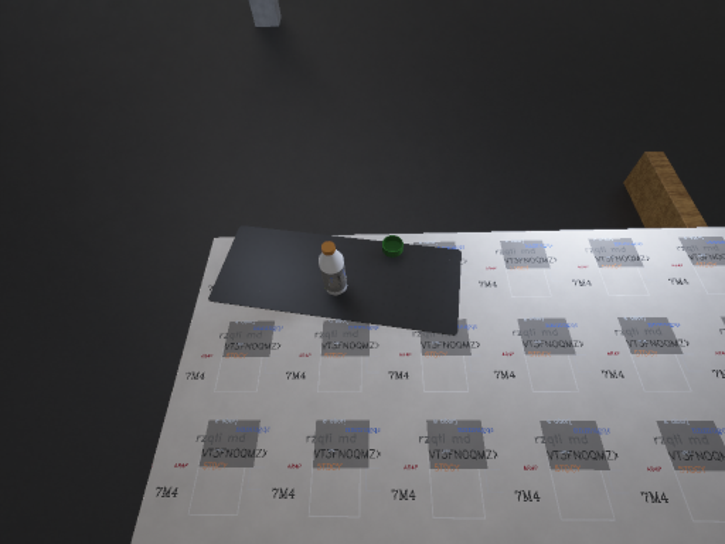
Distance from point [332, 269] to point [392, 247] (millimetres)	229 mm
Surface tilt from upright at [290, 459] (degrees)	90°
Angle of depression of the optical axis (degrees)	57°
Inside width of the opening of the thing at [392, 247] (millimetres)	52 mm
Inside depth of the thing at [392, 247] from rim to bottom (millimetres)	21 mm
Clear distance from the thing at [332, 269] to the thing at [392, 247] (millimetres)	126 mm
